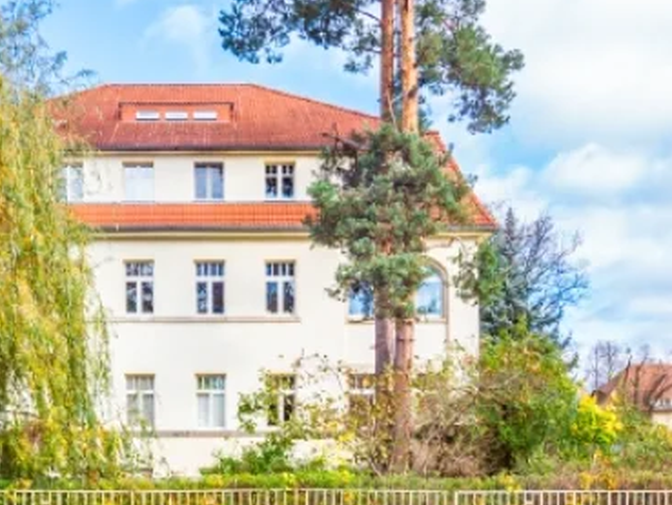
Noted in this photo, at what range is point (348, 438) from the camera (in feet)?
61.9

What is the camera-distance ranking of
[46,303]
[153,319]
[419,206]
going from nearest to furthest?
1. [46,303]
2. [419,206]
3. [153,319]

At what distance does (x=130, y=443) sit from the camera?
51.6 ft

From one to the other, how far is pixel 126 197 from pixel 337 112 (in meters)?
8.08

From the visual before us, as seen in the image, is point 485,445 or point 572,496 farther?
point 485,445

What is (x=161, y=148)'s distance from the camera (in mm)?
28379

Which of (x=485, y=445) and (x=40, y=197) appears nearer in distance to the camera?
(x=40, y=197)

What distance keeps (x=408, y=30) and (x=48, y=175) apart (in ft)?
28.6

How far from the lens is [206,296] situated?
27857mm

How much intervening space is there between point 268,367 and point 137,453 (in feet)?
37.5

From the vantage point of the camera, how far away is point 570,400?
21.4 meters

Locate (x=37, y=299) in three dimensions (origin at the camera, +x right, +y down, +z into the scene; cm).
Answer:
(-482, 77, 1466)

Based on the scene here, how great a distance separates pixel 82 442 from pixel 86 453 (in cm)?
19

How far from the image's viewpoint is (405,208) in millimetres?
19451

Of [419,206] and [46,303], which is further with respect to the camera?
[419,206]

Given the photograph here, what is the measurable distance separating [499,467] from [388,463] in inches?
117

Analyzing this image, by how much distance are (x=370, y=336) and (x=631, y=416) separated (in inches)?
294

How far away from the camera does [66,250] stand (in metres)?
15.3

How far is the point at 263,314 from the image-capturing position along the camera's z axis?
27740mm

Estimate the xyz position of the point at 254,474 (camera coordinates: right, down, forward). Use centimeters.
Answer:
(-141, 377, 1588)

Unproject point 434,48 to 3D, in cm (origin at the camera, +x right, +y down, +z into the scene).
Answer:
(196, -426, 2043)

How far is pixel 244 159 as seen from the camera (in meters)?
29.0

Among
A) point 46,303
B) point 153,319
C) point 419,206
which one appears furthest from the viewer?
point 153,319
